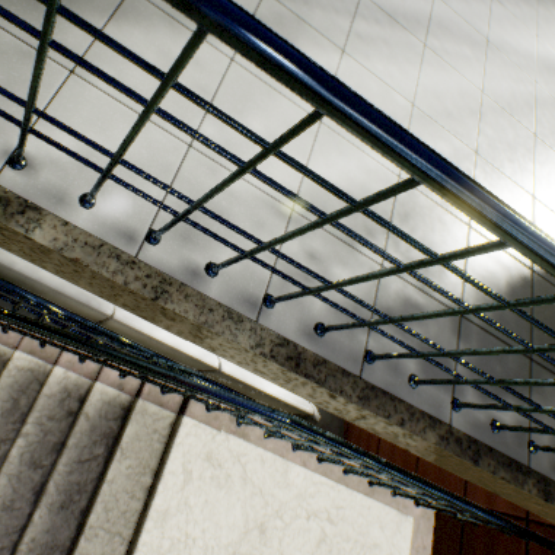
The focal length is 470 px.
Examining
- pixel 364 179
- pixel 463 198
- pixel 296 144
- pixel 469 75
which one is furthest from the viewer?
pixel 469 75

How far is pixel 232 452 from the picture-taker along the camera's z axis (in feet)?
11.5

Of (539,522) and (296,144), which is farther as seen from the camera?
(539,522)

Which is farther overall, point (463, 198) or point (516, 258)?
point (516, 258)

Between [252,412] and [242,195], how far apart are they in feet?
4.44

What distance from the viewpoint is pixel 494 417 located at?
7.70ft

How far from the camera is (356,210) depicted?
1062mm

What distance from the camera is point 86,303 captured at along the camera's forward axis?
3.68m

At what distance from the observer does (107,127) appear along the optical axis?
5.03ft

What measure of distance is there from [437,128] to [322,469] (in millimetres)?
2650

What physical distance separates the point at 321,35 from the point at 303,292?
143cm

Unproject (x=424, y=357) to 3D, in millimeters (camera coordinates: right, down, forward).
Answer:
(501, 263, 1784)

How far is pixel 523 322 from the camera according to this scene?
104 inches

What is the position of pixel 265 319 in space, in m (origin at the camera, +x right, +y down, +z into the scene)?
(-0.05, 0.14, 1.76)

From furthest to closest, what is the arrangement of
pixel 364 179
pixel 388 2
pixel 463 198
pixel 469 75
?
pixel 469 75 → pixel 388 2 → pixel 364 179 → pixel 463 198

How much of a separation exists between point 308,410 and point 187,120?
3533 mm

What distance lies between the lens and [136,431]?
10.8ft

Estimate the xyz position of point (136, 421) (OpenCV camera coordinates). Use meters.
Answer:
(-0.99, 0.97, 3.31)

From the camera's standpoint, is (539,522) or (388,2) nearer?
(388,2)

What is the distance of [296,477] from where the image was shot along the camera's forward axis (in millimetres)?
3746

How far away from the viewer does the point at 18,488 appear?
10.3 feet

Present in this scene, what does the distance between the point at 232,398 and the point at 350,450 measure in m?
0.72

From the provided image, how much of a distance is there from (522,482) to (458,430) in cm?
42
